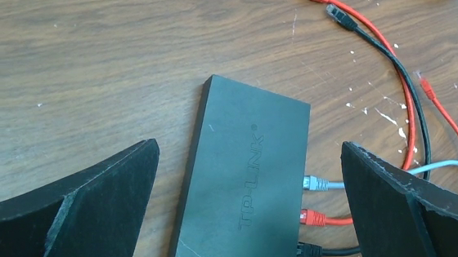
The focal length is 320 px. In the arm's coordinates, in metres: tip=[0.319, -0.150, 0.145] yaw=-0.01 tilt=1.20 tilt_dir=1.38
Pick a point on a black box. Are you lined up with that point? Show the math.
Black box: at (236, 227)
Spot straight below the gripper: (194, 168)
Gap right in the image ≈ 0.035 m
Gap up in the image ≈ -0.043 m
Image right, in the arm's axes = (cos(yaw), sin(yaw)) = (cos(-0.01), sin(-0.01)) = (1.000, -0.010)
Image up, in the arm's axes = (-sin(yaw), cos(yaw)) = (0.010, 1.000)
Move = gap right × image right + gap up × image up = 0.035 × (1.000, -0.010) + (-0.043) × (0.010, 1.000) = (0.035, -0.043) m
Goal = tip + move = (0.319, -0.150) + (0.035, -0.043) = (0.354, -0.193) m
Length of the move = √(0.035² + (-0.043)²) = 0.055 m
Lined up (within 0.02 m)? 0.055 ≥ 0.02, so no
